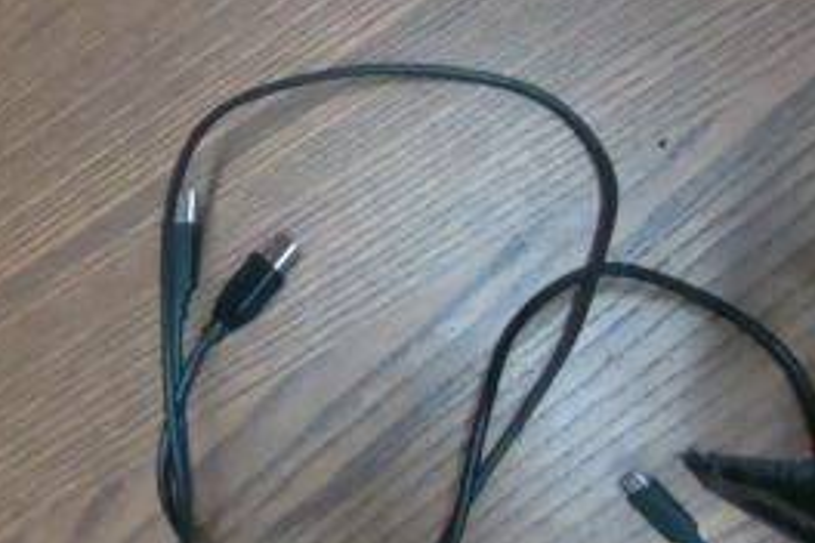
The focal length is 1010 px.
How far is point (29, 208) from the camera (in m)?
0.399
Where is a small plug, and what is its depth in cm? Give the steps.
Pixel: (254, 282)
Edge pixels: (222, 324), (291, 237)
Size in the image = sqrt((291 - 222)^2 + (324 - 237)^2) = 111 px
Actual size ≈ 4.2 cm
Depth = focal length * actual size / size in the image = 1010 * 4.2 / 111 = 38.2 cm
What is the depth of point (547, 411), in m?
0.364
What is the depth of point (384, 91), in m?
0.381
